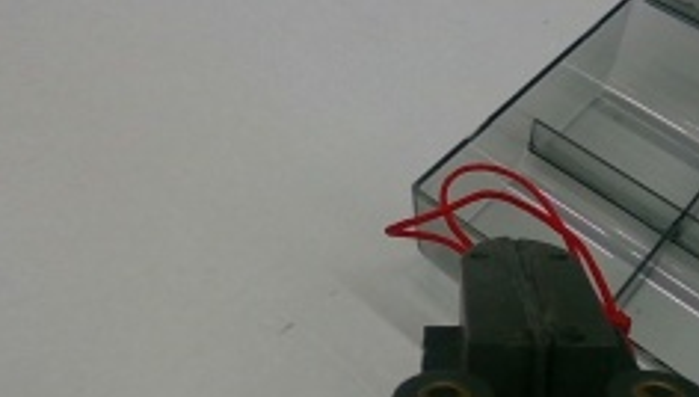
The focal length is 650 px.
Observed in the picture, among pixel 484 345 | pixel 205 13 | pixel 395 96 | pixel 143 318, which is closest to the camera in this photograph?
pixel 484 345

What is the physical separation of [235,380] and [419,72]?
149 millimetres

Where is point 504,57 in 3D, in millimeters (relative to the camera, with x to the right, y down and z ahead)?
(69, -62, 281)

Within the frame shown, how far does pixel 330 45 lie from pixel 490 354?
235 mm

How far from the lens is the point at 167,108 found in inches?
10.97

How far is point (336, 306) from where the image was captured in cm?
21.6

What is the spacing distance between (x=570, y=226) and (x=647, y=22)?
0.084 meters

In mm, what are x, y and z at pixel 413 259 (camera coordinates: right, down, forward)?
(23, 21, 223)

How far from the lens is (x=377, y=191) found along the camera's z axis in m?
0.243

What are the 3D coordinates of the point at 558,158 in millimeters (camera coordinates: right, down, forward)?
(75, -15, 224)

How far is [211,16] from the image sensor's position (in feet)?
1.024

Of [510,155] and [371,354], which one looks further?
[510,155]

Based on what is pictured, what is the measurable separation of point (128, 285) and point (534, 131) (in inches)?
5.85

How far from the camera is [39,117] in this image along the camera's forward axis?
0.926 feet

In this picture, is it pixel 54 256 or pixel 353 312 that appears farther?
pixel 54 256

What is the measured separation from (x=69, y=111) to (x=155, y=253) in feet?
0.272

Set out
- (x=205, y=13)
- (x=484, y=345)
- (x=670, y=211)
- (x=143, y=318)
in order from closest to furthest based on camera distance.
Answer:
(x=484, y=345) → (x=670, y=211) → (x=143, y=318) → (x=205, y=13)

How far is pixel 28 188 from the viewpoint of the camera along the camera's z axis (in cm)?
26.0

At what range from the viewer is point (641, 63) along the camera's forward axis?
249 millimetres

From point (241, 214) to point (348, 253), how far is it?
43mm

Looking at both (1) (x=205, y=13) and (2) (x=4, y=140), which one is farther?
(1) (x=205, y=13)

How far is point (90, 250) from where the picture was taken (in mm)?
240

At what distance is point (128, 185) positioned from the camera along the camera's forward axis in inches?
10.08
